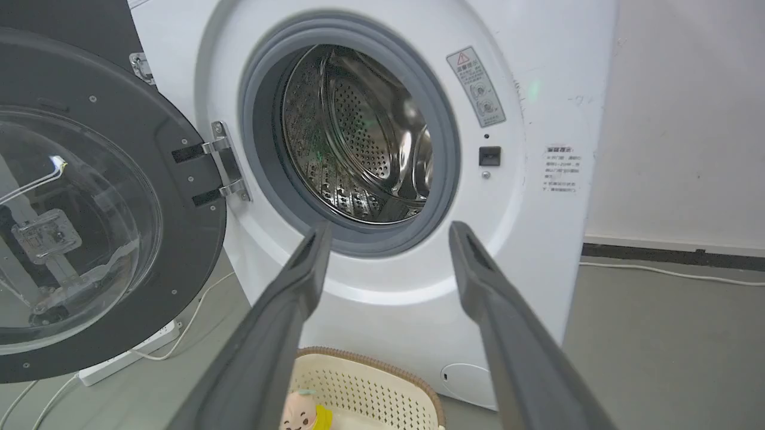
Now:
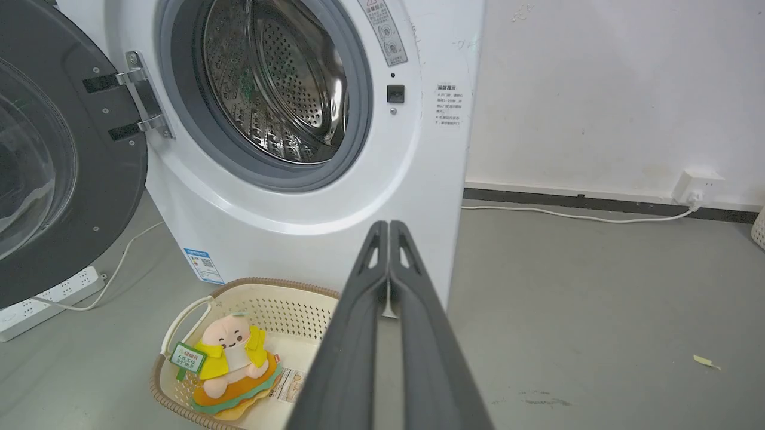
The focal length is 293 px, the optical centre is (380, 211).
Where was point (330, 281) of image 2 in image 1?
[401, 355]
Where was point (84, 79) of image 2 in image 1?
[173, 151]
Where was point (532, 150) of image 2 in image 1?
[633, 196]
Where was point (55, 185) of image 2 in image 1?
[140, 247]
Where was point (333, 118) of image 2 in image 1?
[401, 169]
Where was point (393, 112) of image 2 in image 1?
[486, 176]
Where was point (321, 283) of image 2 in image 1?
[391, 355]
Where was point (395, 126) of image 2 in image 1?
[488, 191]
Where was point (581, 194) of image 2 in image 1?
[700, 250]
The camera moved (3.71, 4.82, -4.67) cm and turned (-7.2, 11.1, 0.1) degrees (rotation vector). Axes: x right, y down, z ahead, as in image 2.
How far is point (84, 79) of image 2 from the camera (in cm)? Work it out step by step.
Same point in image 1: (173, 151)
Lens distortion: too large to triangulate
Depth ≈ 38.6 cm
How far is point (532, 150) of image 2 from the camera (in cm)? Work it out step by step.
Same point in image 1: (633, 196)
Lens distortion: too large to triangulate
Depth ≈ 85.9 cm
